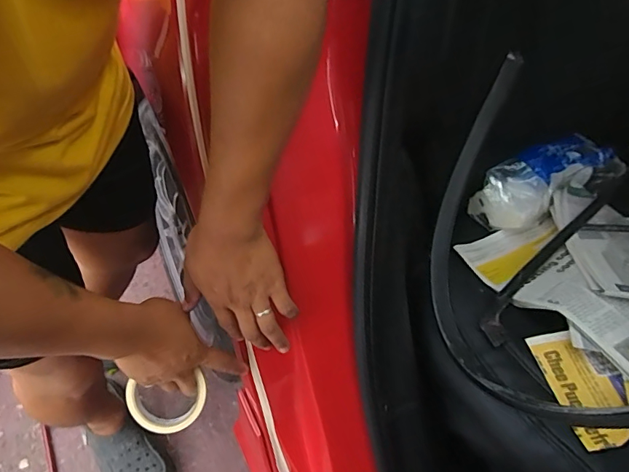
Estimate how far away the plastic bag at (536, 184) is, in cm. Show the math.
Edges: (482, 226), (591, 141)
Physical size ≈ 21.2 cm
Size in the image = √((591 − 482)² + (226 − 141)²) = 138 px
Focal length ≈ 440 px
Depth = focal length × physical size ÷ size in the image = 440 × 21.2 ÷ 138 = 67.6 cm
